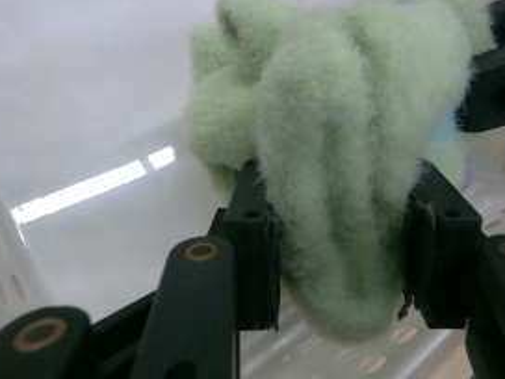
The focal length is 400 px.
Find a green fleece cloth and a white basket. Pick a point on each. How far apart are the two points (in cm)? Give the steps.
Green fleece cloth: at (329, 90), depth ≈ 6.7 cm
White basket: at (56, 13), depth ≈ 16.1 cm
Gap in the image plane ≈ 11.4 cm
Depth gap = 16.1 − 6.7 = 9.4 cm
Straight-line distance = √(gap in the image plane² + depth gap²) = √(11.4² + 9.4²) = 14.8 cm
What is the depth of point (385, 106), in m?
0.07
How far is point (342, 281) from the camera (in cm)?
8.2
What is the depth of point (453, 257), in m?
0.07
